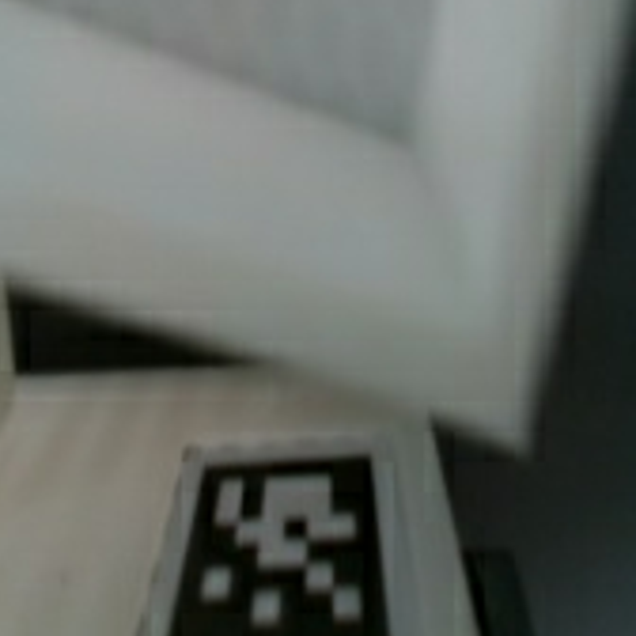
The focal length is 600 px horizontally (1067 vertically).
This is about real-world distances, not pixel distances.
distance from pixel <353, 338> to pixel <531, 596> - 0.070 metres
the blurred white wall located at <251, 123> camera distance - 0.060 metres
est. distance the blurred white wall located at <251, 123> to pixel <327, 342> - 0.024 metres
direct distance pixel <482, 528>–pixel <100, 54> - 0.068 metres
pixel <274, 62> distance to camera - 0.071 metres
